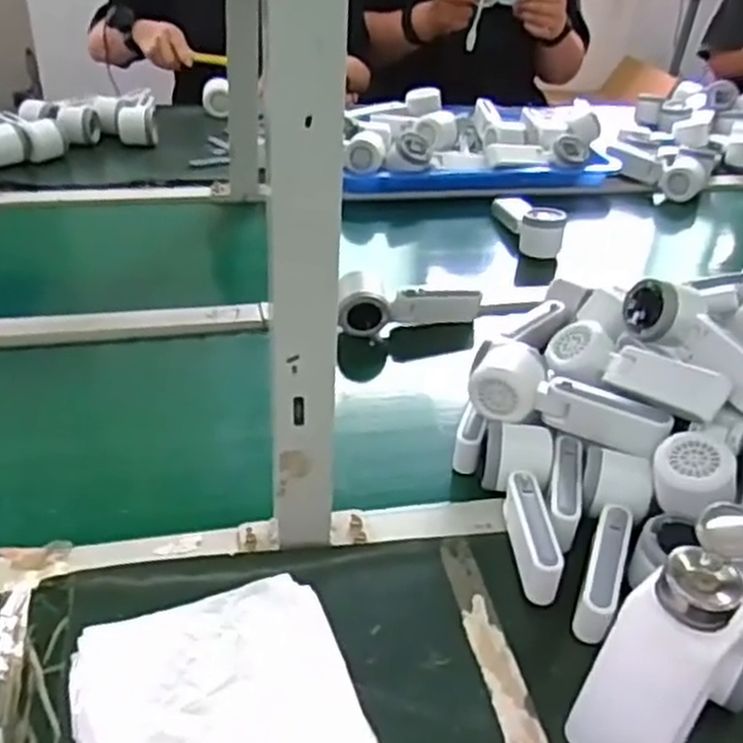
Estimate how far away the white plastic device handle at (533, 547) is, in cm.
60.7
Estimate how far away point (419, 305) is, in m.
0.863
